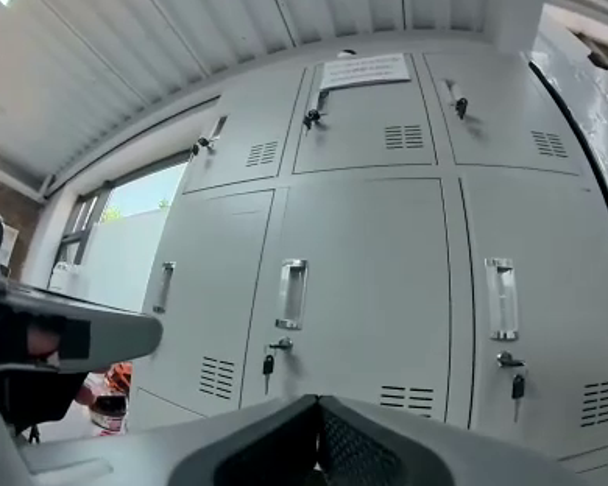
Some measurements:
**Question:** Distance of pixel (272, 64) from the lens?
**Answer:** The distance between the camera and pixel (272, 64) comes out to 138cm.

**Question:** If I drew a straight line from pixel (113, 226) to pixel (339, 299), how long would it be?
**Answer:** The straight-line distance between pixel (113, 226) and pixel (339, 299) is 266cm.

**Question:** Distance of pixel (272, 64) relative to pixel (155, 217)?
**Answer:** A string stretched from pixel (155, 217) to pixel (272, 64) would measure 144cm.

